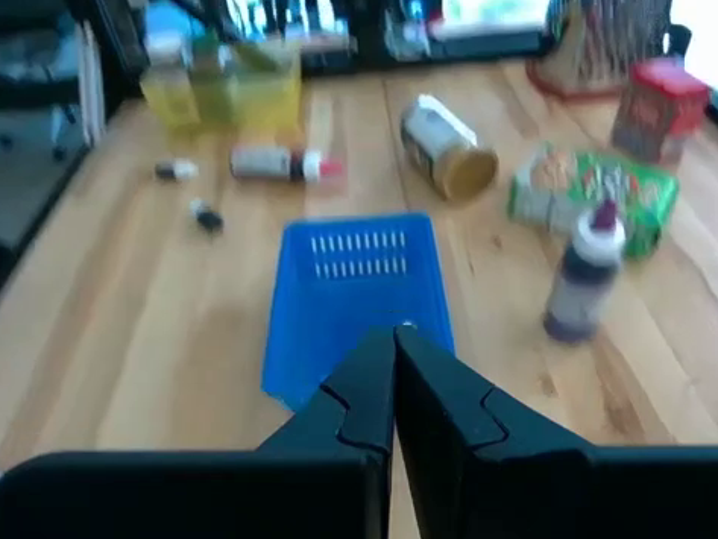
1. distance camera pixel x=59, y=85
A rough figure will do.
roughly 714 mm
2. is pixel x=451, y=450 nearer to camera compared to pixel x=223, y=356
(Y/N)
Y
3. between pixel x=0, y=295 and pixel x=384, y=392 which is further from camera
pixel x=0, y=295
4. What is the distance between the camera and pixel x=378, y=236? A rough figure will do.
roughly 387 mm
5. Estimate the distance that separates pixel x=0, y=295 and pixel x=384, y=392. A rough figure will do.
roughly 486 mm
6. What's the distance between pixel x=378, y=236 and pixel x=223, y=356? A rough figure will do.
roughly 149 mm
